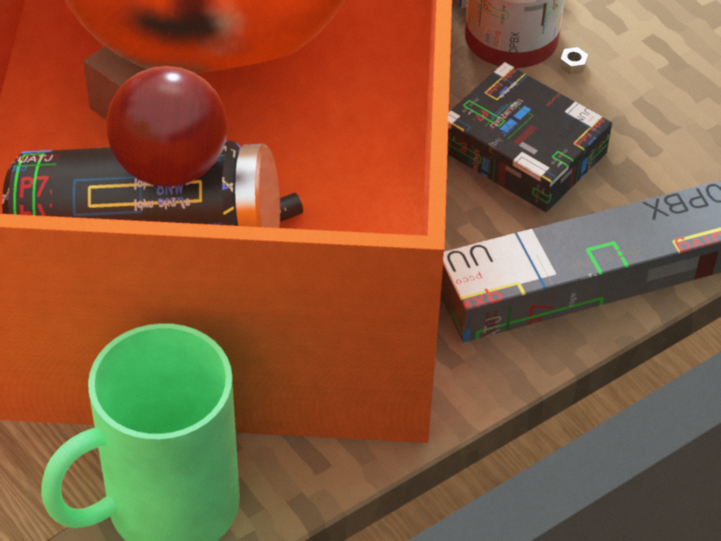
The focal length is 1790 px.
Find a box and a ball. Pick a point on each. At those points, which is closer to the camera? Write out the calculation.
Box: pixel (526, 136), depth: about 113.7 cm
Ball: pixel (166, 126), depth: about 96.1 cm
Depths: 96.1 < 113.7
Closer: ball
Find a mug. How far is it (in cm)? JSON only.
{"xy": [153, 467], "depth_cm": 90.4}
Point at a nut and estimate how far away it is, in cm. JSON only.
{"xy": [574, 56], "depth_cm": 122.3}
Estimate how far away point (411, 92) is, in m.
1.198
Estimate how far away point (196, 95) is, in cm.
97.1
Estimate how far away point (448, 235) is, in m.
1.123
